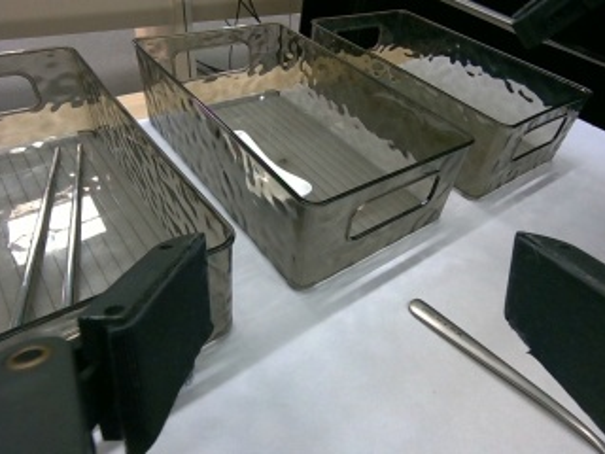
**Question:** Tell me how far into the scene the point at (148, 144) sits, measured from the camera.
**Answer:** Roughly 10.0 inches.

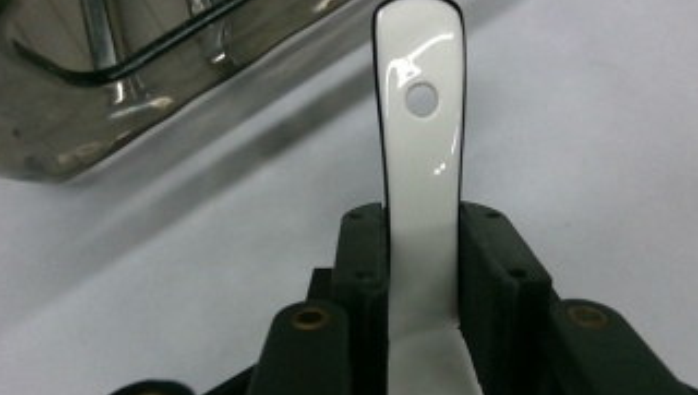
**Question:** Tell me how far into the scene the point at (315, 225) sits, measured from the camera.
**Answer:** Roughly 5.1 inches.

